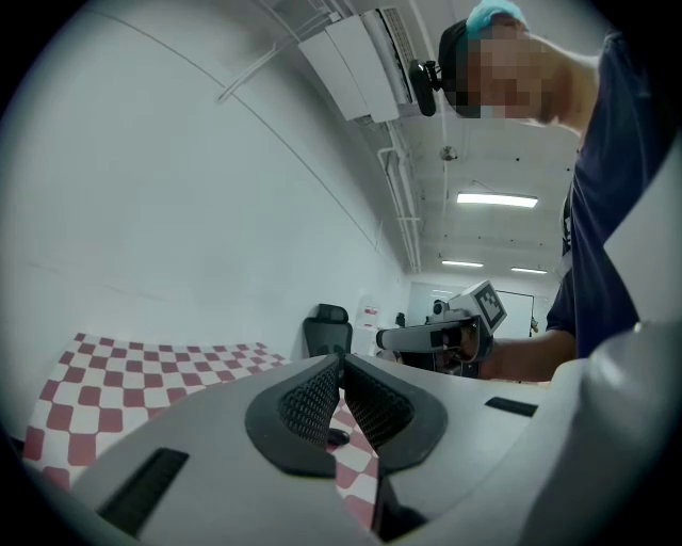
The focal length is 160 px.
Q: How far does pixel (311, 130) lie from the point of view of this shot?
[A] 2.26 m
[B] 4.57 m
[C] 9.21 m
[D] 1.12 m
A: [D] 1.12 m
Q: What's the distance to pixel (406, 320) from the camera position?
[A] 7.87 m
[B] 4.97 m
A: [B] 4.97 m
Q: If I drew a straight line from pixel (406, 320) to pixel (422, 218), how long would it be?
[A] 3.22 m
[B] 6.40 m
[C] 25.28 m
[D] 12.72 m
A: [A] 3.22 m
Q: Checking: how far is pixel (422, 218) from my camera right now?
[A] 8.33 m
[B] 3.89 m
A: [B] 3.89 m
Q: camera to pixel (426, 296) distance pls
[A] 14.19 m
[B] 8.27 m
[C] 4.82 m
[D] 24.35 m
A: [C] 4.82 m
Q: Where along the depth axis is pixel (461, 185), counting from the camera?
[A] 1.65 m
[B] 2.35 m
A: [B] 2.35 m
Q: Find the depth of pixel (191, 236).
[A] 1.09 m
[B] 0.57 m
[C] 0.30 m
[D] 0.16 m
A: [B] 0.57 m
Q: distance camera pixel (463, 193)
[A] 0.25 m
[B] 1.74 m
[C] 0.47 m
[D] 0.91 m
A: [B] 1.74 m
